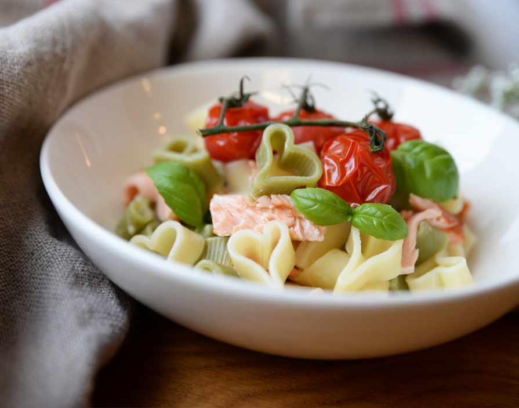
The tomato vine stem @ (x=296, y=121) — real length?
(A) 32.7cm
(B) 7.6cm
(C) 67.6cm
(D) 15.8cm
(B) 7.6cm
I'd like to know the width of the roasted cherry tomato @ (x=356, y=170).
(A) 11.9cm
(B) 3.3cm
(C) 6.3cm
(B) 3.3cm
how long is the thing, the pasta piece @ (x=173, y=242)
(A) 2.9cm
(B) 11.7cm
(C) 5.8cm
(A) 2.9cm
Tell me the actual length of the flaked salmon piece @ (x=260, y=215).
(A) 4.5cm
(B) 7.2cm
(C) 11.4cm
(A) 4.5cm
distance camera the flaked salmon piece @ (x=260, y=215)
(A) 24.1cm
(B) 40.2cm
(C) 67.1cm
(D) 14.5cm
(A) 24.1cm
